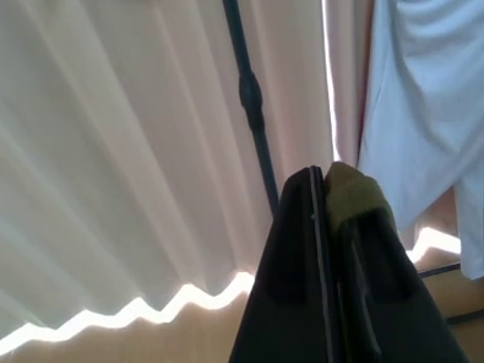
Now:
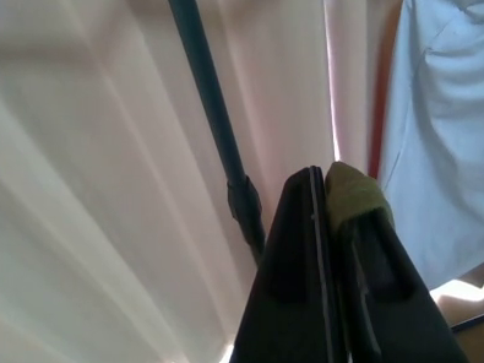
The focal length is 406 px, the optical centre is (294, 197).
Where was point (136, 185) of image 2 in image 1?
[172, 100]
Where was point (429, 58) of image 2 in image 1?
[399, 4]
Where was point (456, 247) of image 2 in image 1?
[427, 176]
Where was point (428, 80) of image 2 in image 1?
[399, 23]
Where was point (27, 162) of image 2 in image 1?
[97, 64]
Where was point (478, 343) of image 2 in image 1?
[455, 285]
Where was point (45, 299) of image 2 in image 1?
[94, 194]
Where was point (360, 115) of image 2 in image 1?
[348, 52]
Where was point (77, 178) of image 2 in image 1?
[130, 82]
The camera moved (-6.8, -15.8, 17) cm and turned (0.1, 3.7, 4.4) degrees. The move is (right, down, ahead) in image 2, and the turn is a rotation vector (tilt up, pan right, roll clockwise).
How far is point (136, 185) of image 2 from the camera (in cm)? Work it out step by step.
In image 1: (172, 100)
Lens distortion: small
Without the rotation = (172, 100) rotated by (-0.1, -3.7, -4.4) degrees = (136, 109)
Shift in y = 109 - 185 = -76 px
Pixels from centre = 109 - 197 = -88 px
Depth = (focal length × move down - pixels from centre × move ahead) / shift = (406 × (-15.8) - (-88) × 17) / (-76) = (-6414.8 - (-1496)) / (-76) = -4918.8 / (-76) = 64.7 cm
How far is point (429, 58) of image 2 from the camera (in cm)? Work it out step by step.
In image 1: (399, 4)
Lens distortion: small
Without the rotation = (399, 4) rotated by (-0.1, -3.7, -4.4) degrees = (357, 1)
Shift in x = 357 - 429 = -72 px
Pixels from centre = 357 - 294 = 63 px
Depth = (focal length × move right - pixels from centre × move ahead) / shift = (406 × (-6.8) - 63 × 17) / (-72) = (-2760.8 - 1071) / (-72) = -3831.8 / (-72) = 53.2 cm
